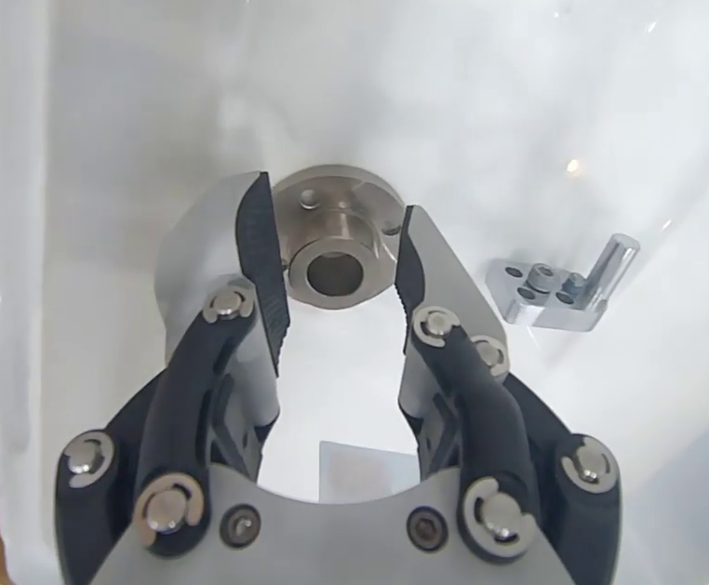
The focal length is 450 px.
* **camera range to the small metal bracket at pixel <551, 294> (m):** 0.178
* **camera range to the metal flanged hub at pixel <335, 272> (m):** 0.146
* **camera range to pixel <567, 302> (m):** 0.181
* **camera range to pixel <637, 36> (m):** 0.127
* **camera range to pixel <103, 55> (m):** 0.111
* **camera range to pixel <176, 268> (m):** 0.106
